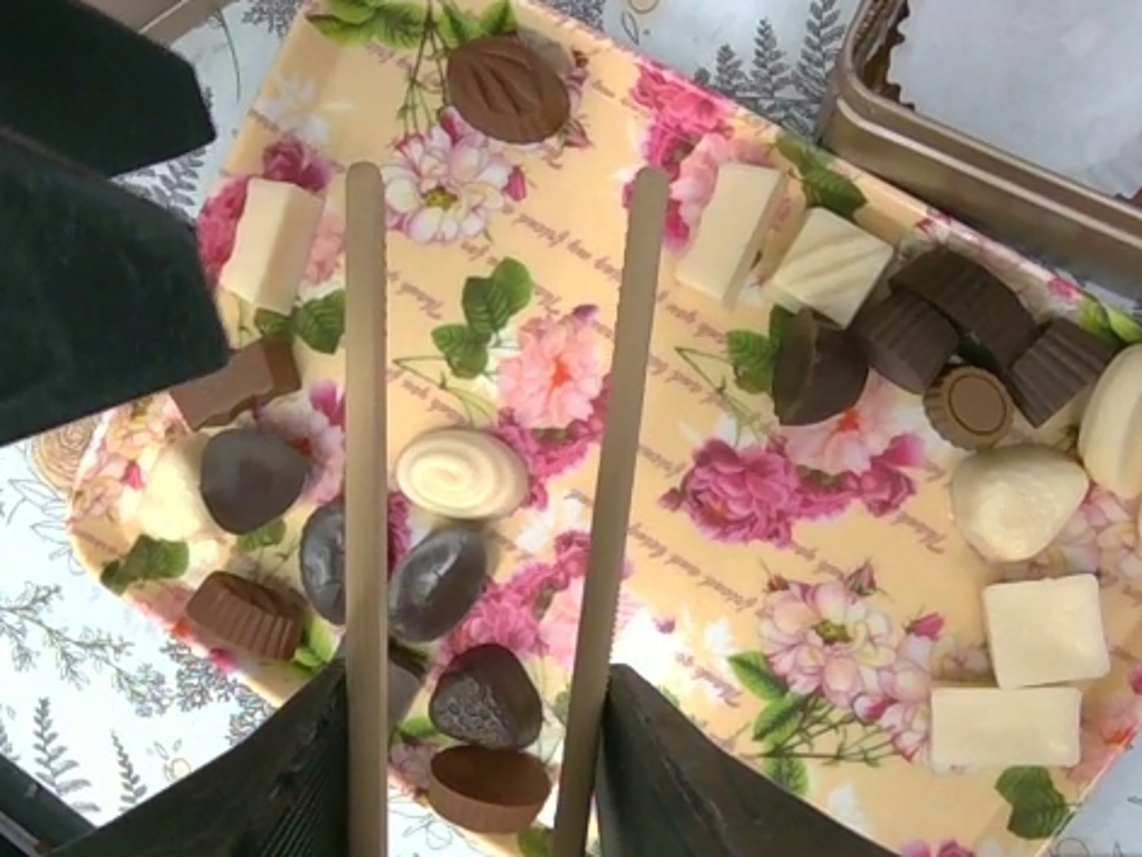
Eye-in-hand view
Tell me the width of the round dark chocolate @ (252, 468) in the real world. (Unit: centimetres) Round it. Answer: About 3 centimetres.
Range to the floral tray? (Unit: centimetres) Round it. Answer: 29 centimetres or so.
